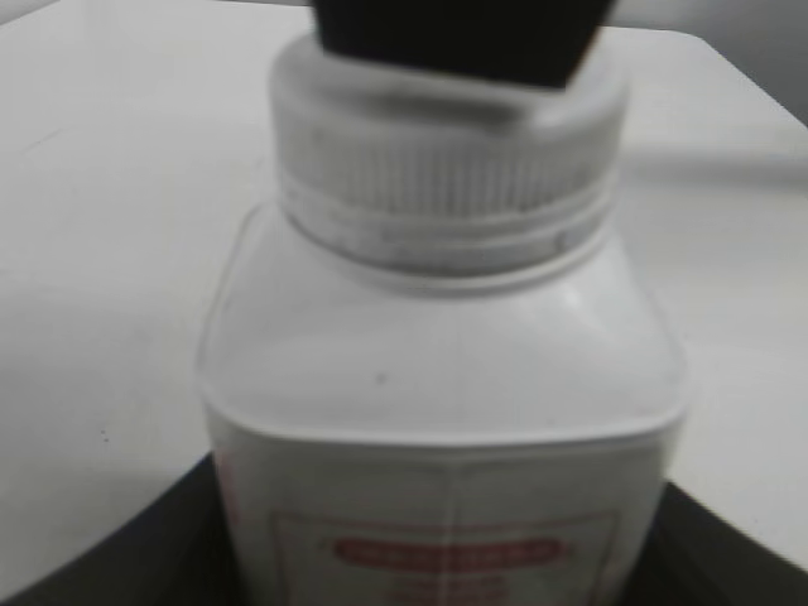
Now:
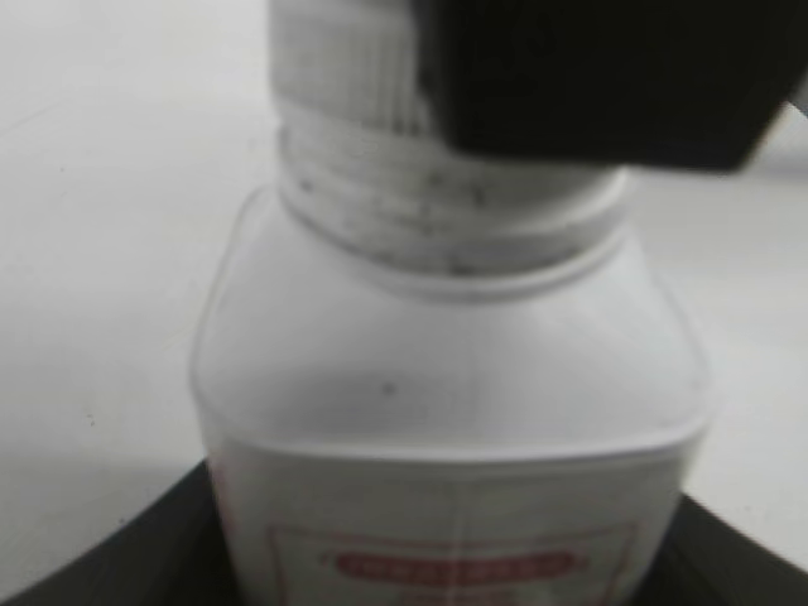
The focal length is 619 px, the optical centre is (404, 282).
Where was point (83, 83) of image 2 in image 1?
[93, 104]
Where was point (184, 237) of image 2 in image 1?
[191, 252]
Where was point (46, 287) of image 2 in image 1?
[56, 300]
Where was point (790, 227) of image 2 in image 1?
[789, 236]
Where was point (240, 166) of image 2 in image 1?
[246, 181]
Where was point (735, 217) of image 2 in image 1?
[734, 227]
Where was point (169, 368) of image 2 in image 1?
[176, 378]
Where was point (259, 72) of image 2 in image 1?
[264, 91]
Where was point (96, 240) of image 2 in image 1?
[105, 255]
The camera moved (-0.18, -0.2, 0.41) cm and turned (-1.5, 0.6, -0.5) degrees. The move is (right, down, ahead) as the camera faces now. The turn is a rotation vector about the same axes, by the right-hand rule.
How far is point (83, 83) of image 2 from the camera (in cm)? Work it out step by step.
In image 1: (93, 104)
Lens distortion: small
With the camera's turn undone = (93, 104) rotated by (1.5, -0.6, 0.5) degrees = (84, 83)
Parallax in x = 84 - 83 = 1 px, too small to triangulate
Depth by eye ~ 36.3 cm
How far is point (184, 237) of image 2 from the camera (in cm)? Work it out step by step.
In image 1: (191, 252)
Lens distortion: small
With the camera's turn undone = (191, 252) rotated by (1.5, -0.6, 0.5) degrees = (184, 234)
Parallax in y = 234 - 237 = -3 px, too small to triangulate
Depth by eye ~ 24.8 cm
